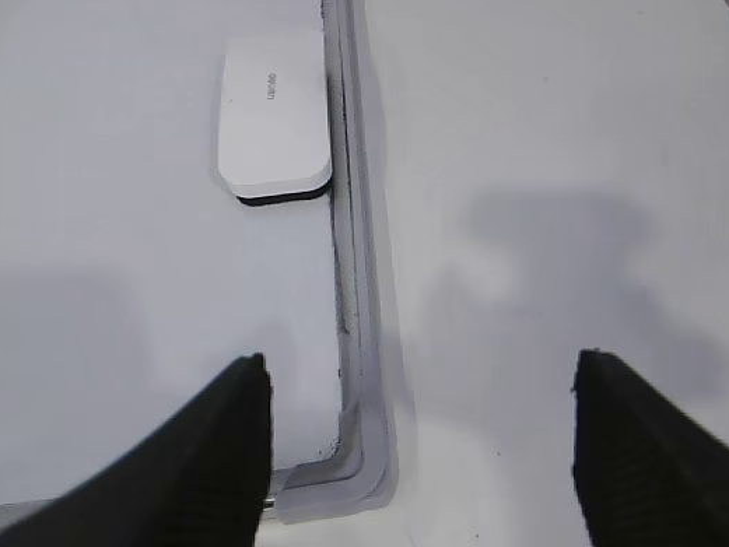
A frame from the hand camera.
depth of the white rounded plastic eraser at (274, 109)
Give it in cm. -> 39.2
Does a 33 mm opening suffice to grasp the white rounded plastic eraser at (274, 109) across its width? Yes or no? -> no
